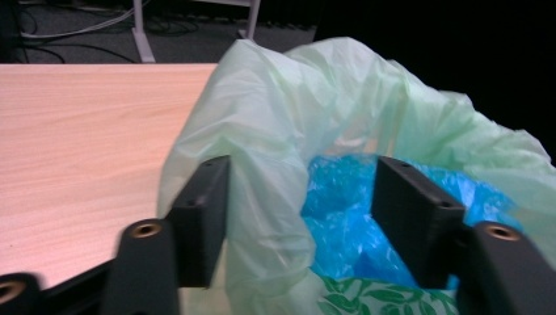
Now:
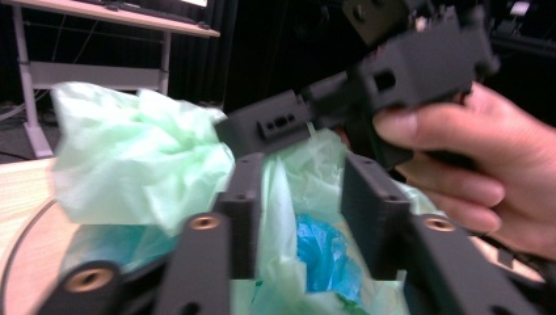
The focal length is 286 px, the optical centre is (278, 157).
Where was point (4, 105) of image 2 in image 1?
[116, 9]
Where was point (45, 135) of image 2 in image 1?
[148, 42]
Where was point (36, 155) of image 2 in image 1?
[141, 60]
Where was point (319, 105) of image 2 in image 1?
moved
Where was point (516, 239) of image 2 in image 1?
out of view
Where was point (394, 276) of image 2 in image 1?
on the gripper
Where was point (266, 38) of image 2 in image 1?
out of view
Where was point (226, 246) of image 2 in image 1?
on the gripper
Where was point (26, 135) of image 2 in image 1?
[134, 40]
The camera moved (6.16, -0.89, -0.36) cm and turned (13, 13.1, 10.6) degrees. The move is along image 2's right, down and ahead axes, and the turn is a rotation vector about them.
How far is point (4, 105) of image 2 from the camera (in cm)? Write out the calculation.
Match in image 1: (116, 9)
Lens distortion: small
Without the rotation = (116, 9) rotated by (-13, -13.1, -10.6) degrees = (12, 105)
Shift in x = 12 − 4 = 8 px, too small to triangulate
Estimated depth ≈ 177.1 cm
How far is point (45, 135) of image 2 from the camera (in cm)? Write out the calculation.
Match in image 1: (148, 42)
Lens distortion: small
Without the rotation = (148, 42) rotated by (-13, -13.1, -10.6) degrees = (54, 135)
Shift in x = 54 − 45 = 9 px, too small to triangulate
Estimated depth ≈ 163.3 cm
